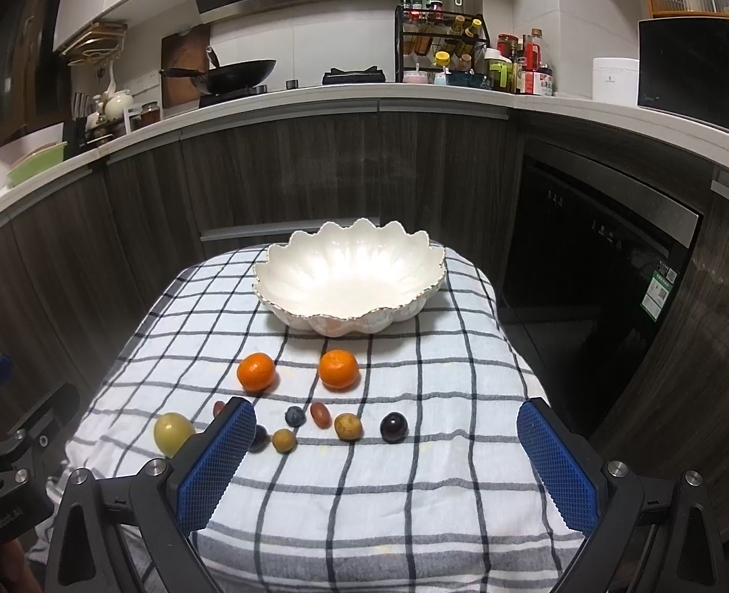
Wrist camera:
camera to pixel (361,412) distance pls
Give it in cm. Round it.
32 cm
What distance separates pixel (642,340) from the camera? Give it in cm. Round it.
36 cm
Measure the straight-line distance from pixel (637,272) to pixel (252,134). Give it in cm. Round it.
94 cm
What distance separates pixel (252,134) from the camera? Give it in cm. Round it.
77 cm
